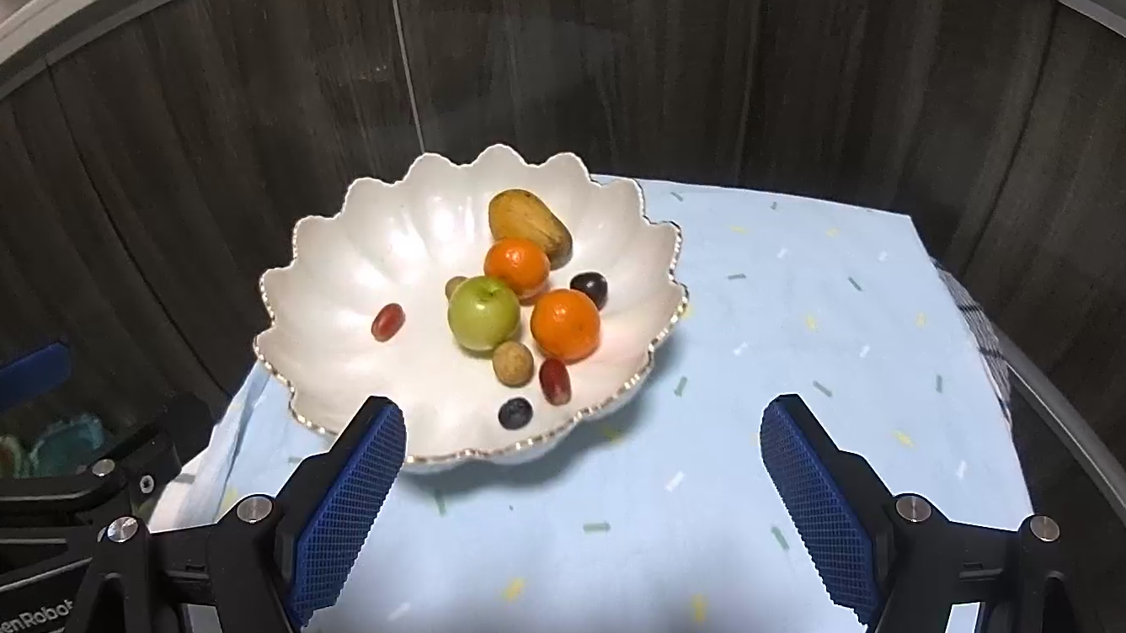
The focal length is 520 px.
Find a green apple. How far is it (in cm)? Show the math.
Pixel: (482, 307)
Endpoints: (454, 334), (511, 290)
Apparent span = √((511 − 454)² + (334 − 290)²) = 72 px
Real span ≈ 4.7 cm
Distance from the camera = focal length × real span ÷ apparent span = 520 × 4.7 ÷ 72 = 33.9 cm
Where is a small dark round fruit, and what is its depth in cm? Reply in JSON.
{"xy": [515, 413], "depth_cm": 29.3}
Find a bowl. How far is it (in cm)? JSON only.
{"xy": [398, 238], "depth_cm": 40.9}
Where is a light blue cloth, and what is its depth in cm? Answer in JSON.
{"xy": [609, 603], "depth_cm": 22.1}
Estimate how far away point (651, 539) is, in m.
0.249
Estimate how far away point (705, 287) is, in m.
0.393
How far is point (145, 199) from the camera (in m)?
0.426
